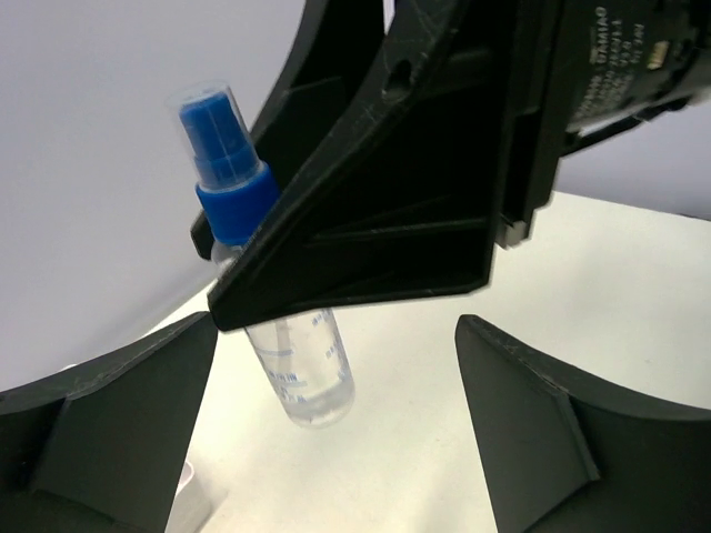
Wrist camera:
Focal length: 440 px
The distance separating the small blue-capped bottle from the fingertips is 0.015m.
